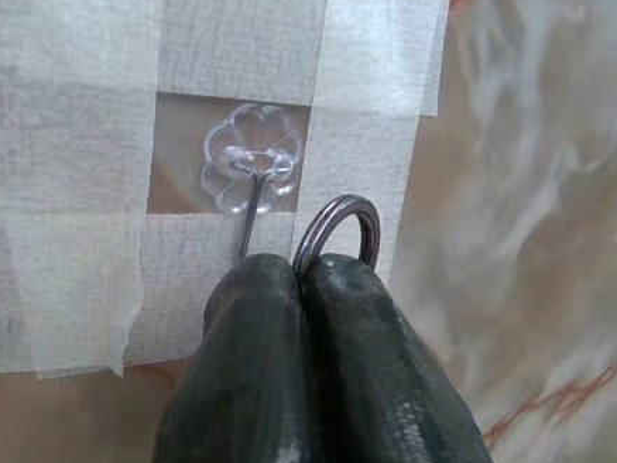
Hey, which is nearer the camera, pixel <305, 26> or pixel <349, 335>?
pixel <349, 335>
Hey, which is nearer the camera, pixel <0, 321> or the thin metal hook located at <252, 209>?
pixel <0, 321>
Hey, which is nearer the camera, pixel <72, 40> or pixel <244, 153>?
pixel <72, 40>
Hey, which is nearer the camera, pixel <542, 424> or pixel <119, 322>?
pixel <119, 322>
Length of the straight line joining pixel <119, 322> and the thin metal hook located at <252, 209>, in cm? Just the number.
3.5
